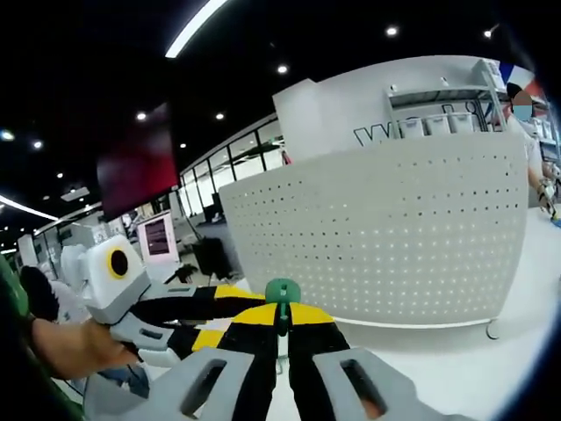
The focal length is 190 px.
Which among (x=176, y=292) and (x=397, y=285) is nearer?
(x=176, y=292)

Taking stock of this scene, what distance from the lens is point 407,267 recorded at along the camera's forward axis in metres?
0.256

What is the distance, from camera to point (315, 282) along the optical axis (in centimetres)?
38.7

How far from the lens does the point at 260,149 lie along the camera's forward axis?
400.9cm

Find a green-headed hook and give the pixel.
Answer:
(282, 293)

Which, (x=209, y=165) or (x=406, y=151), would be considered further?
(x=209, y=165)

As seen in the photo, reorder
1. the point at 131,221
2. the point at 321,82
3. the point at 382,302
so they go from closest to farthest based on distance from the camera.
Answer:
the point at 382,302 < the point at 321,82 < the point at 131,221

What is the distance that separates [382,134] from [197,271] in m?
3.645

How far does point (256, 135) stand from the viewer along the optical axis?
3955mm

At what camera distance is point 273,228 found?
416mm

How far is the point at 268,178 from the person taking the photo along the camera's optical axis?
0.386m

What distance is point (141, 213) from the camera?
4.150 meters

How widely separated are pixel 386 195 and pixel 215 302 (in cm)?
27.2

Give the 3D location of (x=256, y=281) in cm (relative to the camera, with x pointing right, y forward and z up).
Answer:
(-7.1, 51.9, -21.0)

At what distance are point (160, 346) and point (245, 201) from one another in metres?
0.385

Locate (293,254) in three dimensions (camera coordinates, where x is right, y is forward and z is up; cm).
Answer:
(2.9, 40.3, -9.7)

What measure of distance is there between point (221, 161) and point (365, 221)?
5.098 metres

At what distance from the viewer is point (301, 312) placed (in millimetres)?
93
